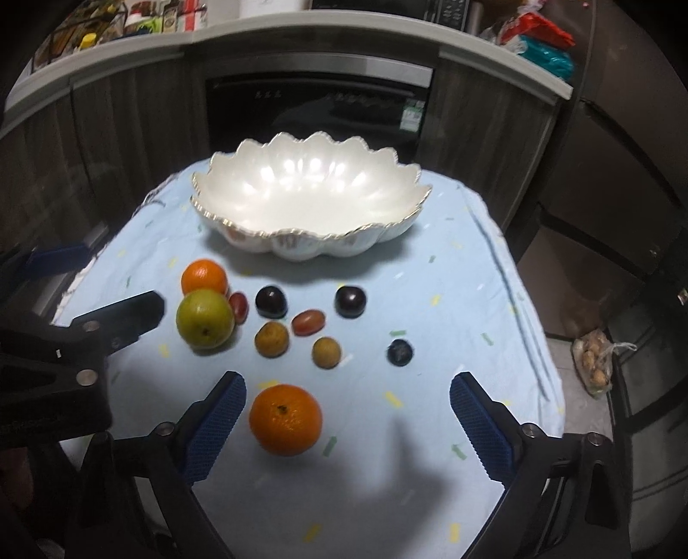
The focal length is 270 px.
Find which of pixel (337, 424) and pixel (228, 427) lies farther from the camera. -> pixel (337, 424)
Compute the depth difference, pixel (468, 284) minus pixel (371, 344). Answer in cm. Just the number. -> 5.7
How far from the camera would you say pixel (377, 383) is? Answer in cm. Just the number. -> 19.2
How far into the scene is pixel (439, 393), counting from the camera? Answer in cm. Just the number. -> 18.9
Estimate how far pixel (371, 344) lies from pixel (179, 315) in the physical scene. Answer in cm. Just the number. -> 15.4
